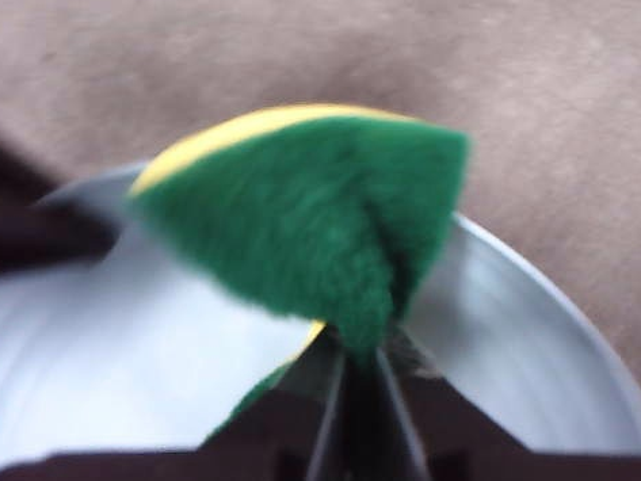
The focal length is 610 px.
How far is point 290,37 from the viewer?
0.998 feet

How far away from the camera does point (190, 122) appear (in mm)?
292

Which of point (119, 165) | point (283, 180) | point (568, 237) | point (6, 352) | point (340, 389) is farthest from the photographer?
point (119, 165)

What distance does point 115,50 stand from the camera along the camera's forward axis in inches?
12.35

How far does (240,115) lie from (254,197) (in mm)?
169

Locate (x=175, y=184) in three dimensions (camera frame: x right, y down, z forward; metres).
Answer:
(-0.032, -0.012, 0.136)

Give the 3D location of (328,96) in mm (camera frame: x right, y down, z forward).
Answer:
(4, -69, 290)

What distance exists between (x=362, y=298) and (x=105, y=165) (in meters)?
0.202

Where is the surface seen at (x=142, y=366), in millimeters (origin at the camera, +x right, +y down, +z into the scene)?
(-69, 49, 248)

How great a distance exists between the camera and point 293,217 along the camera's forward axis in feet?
0.420

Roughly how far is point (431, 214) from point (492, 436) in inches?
2.69

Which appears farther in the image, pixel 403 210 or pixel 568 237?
pixel 568 237

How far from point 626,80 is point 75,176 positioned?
10.30 inches

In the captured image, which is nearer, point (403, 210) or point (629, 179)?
point (403, 210)

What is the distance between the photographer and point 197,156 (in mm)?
135

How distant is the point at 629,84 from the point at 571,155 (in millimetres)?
48

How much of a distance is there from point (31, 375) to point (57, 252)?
3.55 inches

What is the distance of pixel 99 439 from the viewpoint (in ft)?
0.778

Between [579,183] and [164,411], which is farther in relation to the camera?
[579,183]

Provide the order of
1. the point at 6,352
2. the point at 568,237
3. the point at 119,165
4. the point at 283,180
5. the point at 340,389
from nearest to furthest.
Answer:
the point at 340,389
the point at 283,180
the point at 6,352
the point at 568,237
the point at 119,165

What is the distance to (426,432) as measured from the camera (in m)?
0.084

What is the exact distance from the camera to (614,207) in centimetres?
26.0

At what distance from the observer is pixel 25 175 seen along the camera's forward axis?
0.577ft
